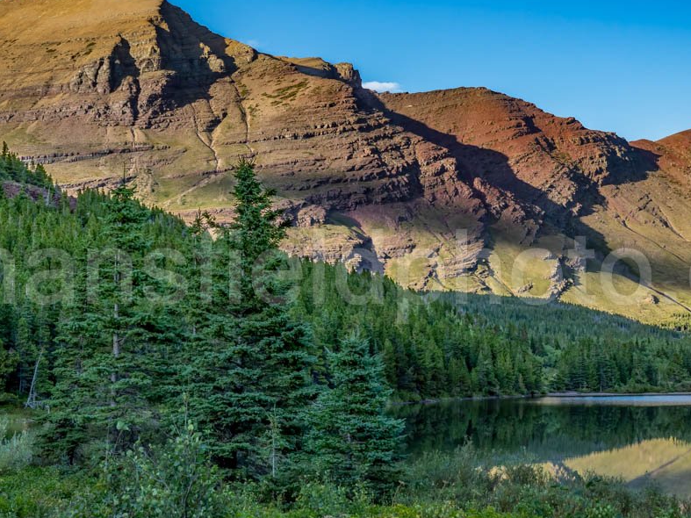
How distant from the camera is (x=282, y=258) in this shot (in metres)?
23.2

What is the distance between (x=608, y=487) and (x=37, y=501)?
2064cm

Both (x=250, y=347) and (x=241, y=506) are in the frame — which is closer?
(x=241, y=506)

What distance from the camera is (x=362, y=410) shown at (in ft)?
71.4

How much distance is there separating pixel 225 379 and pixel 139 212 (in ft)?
26.9

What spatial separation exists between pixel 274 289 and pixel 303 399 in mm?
4355

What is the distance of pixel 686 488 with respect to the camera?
1291 inches

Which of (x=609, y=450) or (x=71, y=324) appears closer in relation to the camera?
(x=71, y=324)

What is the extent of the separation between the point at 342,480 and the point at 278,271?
8.45 meters

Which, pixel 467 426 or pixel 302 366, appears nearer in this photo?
pixel 302 366

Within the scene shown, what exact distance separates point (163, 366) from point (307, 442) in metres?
6.46

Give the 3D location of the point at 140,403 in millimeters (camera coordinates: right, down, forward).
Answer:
(-7688, 5448, 23363)

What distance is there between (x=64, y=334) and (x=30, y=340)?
1714 inches

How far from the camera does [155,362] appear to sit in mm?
23880

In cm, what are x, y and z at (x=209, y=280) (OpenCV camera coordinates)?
(-517, 84, 2366)

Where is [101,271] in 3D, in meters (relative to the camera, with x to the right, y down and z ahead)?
(-9.64, 0.52, 24.67)

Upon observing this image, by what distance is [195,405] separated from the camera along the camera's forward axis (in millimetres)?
21352

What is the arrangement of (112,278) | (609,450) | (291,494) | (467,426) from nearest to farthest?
(291,494) < (112,278) < (609,450) < (467,426)

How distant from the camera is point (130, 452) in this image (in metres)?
7.62

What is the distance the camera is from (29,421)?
4174cm

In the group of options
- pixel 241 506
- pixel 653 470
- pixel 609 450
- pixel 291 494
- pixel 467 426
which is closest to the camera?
pixel 241 506

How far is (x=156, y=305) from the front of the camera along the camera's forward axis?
24.7 m

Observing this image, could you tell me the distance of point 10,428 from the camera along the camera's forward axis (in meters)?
38.7
